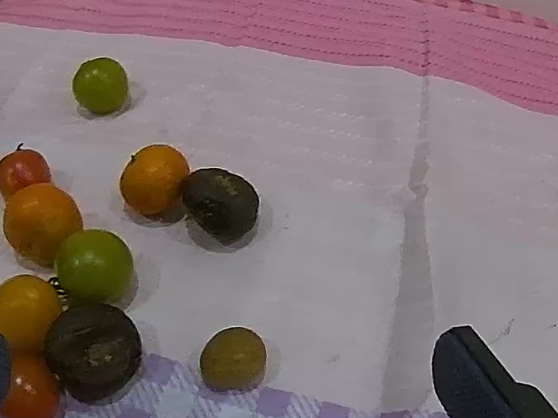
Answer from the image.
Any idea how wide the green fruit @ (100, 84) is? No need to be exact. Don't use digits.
four centimetres
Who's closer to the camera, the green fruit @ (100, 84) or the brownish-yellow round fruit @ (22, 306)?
the brownish-yellow round fruit
